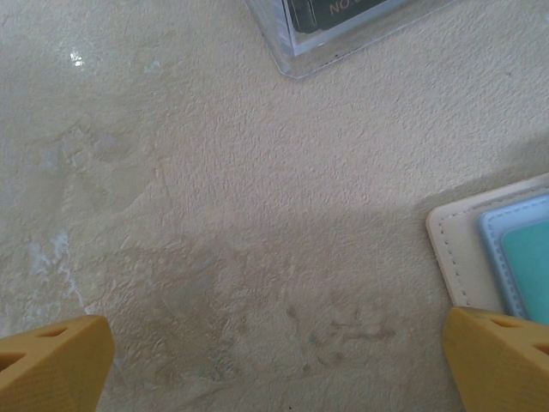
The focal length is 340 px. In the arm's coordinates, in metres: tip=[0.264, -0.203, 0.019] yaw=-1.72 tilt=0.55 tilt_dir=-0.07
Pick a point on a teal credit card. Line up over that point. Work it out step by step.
Teal credit card: pixel (525, 245)
Spot straight below the gripper: (274, 321)
Error right in the image ~ 0.067 m
Error up in the image ~ 0.023 m
Image right, in the arm's axes = (cos(yaw), sin(yaw)) = (cos(-1.72), sin(-1.72)) = (-0.149, -0.989)
Image up, in the arm's axes = (-sin(yaw), cos(yaw)) = (0.989, -0.149)
Move = error right * image right + error up * image up = 0.067 * (-0.149, -0.989) + 0.023 * (0.989, -0.149) = (0.013, -0.070) m
Target = tip + move = (0.264, -0.203) + (0.013, -0.070) = (0.277, -0.273) m
Length of the move = sqrt(0.013**2 + (-0.070)**2) = 0.071 m
Lined up to begin with (within 0.02 m)? 0.071 >= 0.02, so no
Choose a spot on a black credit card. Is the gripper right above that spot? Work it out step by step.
Black credit card: pixel (311, 15)
Spot straight below the gripper: (274, 321)
Error right in the image ~ 0.011 m
Error up in the image ~ 0.084 m
Image right, in the arm's axes = (cos(yaw), sin(yaw)) = (cos(-1.72), sin(-1.72)) = (-0.149, -0.989)
Image up, in the arm's axes = (-sin(yaw), cos(yaw)) = (0.989, -0.149)
Move = error right * image right + error up * image up = 0.011 * (-0.149, -0.989) + 0.084 * (0.989, -0.149) = (0.081, -0.023) m
Target = tip + move = (0.264, -0.203) + (0.081, -0.023) = (0.345, -0.226) m
Length of the move = sqrt(0.081**2 + (-0.023)**2) = 0.084 m
Lined up (within 0.02 m)? 0.084 >= 0.02, so no
